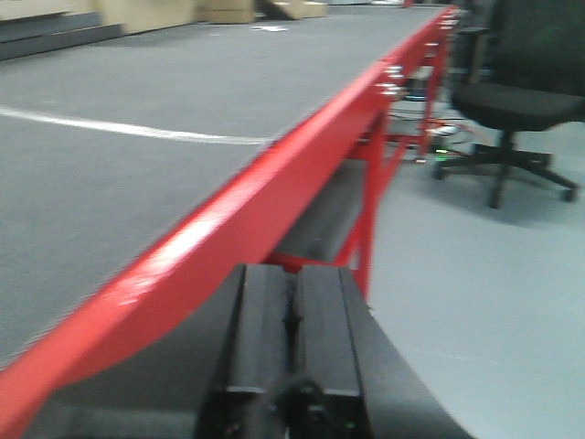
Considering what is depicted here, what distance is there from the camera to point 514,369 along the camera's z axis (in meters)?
1.29

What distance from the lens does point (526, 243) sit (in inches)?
73.94

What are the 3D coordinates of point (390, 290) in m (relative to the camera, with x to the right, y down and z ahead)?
(0.386, 0.325, 1.617)

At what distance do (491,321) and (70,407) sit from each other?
1.62 m

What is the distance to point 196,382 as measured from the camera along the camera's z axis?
6.9cm

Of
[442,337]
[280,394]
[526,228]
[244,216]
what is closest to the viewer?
[280,394]

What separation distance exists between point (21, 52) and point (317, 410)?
4.133 ft

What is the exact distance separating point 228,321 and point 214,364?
0.02 m

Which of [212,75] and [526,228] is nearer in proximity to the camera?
[212,75]

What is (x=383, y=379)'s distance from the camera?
2.99 inches

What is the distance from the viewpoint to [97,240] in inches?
14.38

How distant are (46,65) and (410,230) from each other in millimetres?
1518

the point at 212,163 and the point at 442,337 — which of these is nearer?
the point at 212,163

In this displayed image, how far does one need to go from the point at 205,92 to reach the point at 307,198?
12.66 inches

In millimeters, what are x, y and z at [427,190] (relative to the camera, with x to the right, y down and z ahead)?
(743, -45, 2328)

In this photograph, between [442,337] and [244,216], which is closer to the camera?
[244,216]

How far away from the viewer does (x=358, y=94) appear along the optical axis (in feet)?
2.65

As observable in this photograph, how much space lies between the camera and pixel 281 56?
3.313 ft

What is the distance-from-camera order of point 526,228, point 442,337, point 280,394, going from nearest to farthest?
point 280,394 < point 442,337 < point 526,228

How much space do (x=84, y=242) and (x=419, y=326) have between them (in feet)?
4.24

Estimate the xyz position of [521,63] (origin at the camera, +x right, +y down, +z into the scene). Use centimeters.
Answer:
(120.8, -68.8, 230.6)

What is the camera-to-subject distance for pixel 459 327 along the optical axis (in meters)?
1.45

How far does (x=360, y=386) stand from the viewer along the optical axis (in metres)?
0.07
